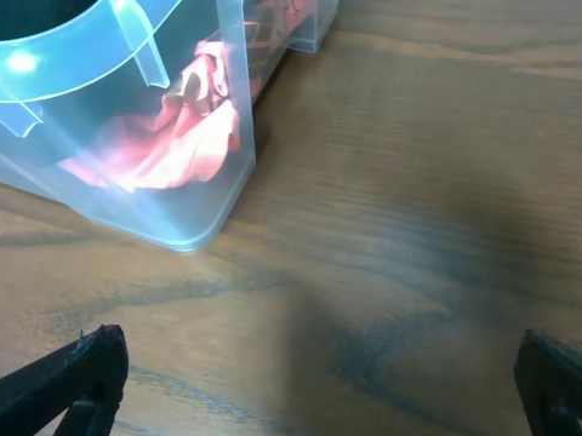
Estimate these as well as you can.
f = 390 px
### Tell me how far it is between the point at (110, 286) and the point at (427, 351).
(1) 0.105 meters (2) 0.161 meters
(2)

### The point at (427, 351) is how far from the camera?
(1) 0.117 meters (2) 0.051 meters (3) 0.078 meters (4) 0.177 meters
(4)

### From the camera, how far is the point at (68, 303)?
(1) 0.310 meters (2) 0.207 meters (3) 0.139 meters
(2)

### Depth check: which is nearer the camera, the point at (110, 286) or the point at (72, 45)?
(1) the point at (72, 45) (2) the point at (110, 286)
(1)

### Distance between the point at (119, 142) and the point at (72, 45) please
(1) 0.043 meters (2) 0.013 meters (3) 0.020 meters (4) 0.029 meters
(1)

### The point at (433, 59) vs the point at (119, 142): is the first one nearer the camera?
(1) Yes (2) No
(2)

